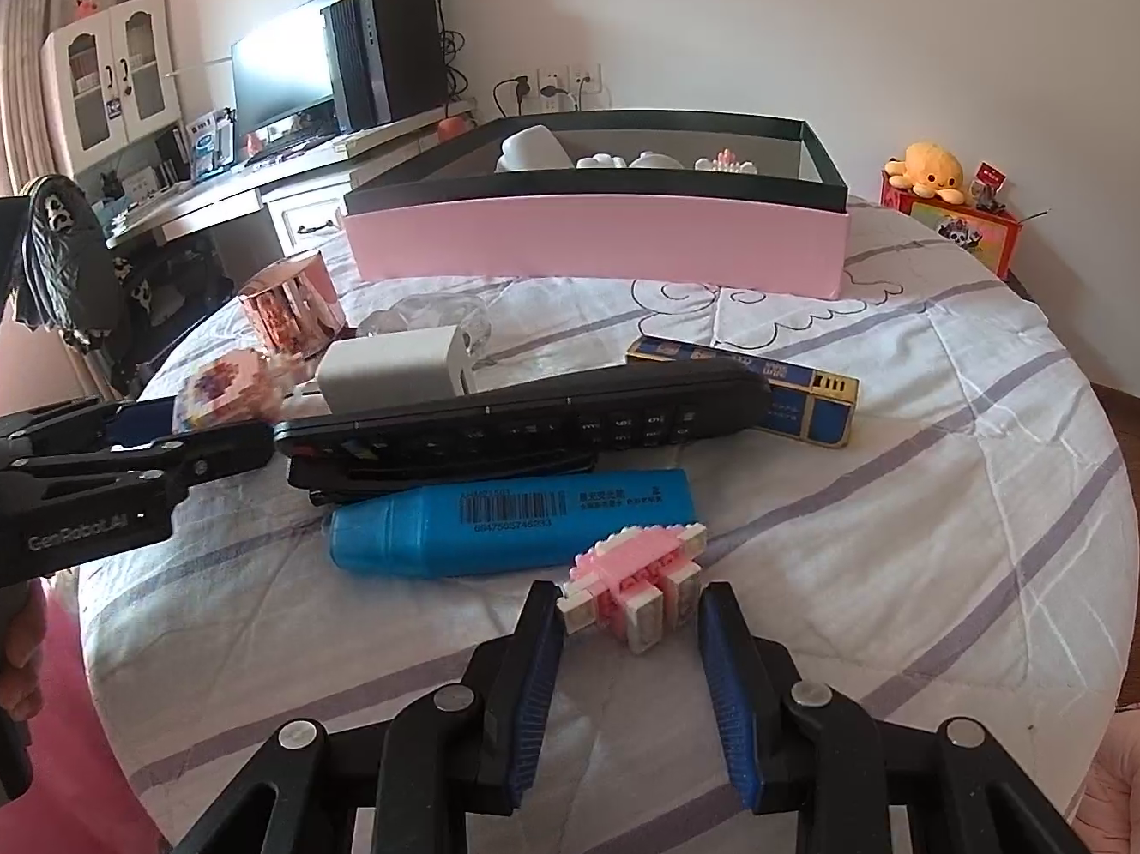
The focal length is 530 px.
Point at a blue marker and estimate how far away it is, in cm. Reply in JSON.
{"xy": [509, 536], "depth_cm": 13.4}
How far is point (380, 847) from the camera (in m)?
0.045
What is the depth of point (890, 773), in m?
0.062
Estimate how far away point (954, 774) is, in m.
0.054
